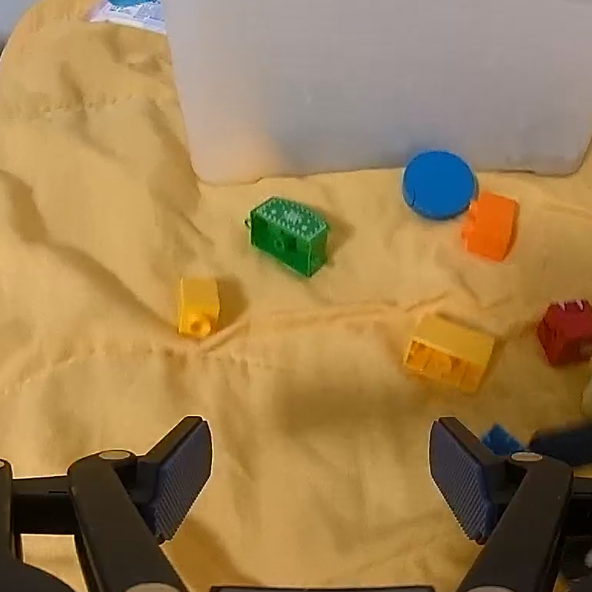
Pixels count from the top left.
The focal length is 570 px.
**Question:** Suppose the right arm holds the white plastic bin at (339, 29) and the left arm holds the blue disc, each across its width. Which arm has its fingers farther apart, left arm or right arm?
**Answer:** right arm

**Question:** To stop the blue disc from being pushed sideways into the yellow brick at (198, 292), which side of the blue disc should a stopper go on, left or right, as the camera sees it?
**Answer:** left

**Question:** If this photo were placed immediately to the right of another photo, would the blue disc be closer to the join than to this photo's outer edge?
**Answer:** no

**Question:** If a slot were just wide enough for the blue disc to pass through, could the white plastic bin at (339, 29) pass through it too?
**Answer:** no

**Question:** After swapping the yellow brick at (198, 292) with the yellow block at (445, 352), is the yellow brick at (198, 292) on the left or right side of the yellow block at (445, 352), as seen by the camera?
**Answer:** right

